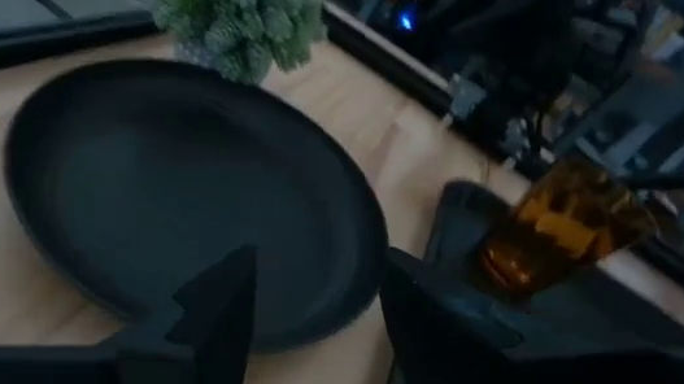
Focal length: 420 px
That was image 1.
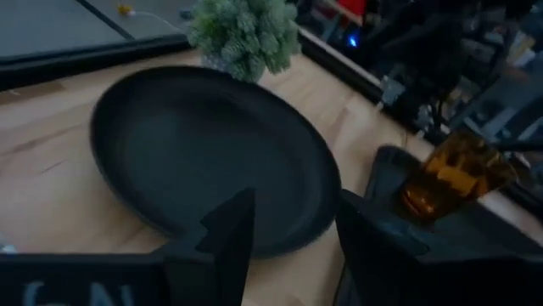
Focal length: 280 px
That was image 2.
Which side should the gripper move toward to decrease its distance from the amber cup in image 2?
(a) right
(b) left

(a)

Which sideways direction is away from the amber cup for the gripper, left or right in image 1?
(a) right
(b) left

(b)

